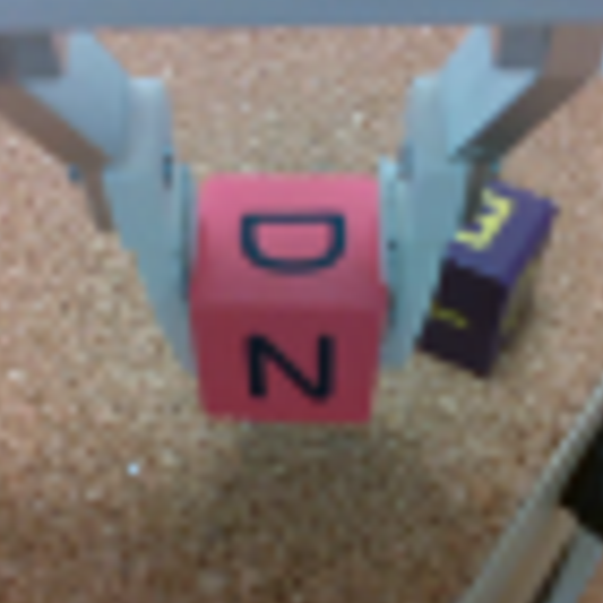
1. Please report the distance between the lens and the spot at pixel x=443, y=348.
24.6 centimeters
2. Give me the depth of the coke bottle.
Can't see any coke bottle
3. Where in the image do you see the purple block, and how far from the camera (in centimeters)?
x=503, y=271, 22.3 centimeters
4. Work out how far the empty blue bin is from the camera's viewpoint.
Not in this picture
